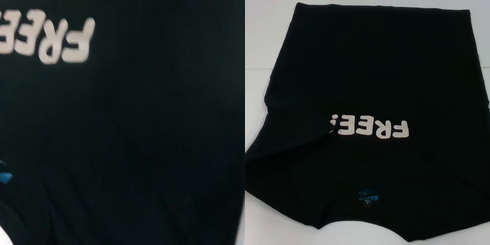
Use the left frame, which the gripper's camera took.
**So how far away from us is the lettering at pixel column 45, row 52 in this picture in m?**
0.35

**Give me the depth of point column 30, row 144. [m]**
0.33

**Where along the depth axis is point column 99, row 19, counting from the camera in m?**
0.32

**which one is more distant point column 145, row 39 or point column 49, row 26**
point column 49, row 26

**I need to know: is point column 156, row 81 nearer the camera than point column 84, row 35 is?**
yes

